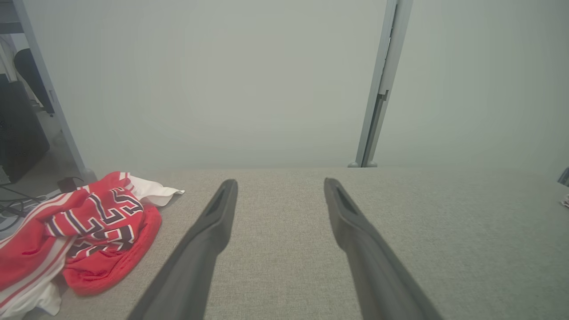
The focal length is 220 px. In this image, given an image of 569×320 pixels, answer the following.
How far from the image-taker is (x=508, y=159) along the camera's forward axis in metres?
0.85

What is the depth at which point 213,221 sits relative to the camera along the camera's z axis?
0.08m

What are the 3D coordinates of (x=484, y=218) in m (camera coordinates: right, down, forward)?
(0.327, 0.080, 0.343)

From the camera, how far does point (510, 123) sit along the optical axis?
77.7 centimetres

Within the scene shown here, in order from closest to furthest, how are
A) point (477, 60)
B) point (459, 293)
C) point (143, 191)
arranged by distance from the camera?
1. point (459, 293)
2. point (143, 191)
3. point (477, 60)

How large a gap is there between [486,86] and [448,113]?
14.1 cm

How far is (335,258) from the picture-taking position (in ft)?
0.90

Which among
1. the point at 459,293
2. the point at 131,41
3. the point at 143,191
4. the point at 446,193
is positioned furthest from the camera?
the point at 131,41

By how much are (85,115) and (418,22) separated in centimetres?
103.3

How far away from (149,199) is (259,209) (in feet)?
0.56

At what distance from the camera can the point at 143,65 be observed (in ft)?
1.98

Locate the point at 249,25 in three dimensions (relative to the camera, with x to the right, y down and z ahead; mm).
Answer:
(-95, -393, 585)

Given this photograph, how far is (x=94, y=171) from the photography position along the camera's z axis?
745 mm

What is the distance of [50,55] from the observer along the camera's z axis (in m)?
0.56

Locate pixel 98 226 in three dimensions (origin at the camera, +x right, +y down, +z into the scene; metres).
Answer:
(-0.226, 0.069, 0.259)

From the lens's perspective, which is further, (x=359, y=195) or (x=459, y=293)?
(x=359, y=195)

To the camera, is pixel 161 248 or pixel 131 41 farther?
pixel 131 41

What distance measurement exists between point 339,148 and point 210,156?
455 millimetres

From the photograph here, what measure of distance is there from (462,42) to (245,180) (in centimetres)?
77.4

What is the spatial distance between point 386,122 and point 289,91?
361 millimetres

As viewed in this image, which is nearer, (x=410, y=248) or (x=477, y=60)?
(x=410, y=248)

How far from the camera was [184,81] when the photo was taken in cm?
63.5

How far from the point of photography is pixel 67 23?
0.53m
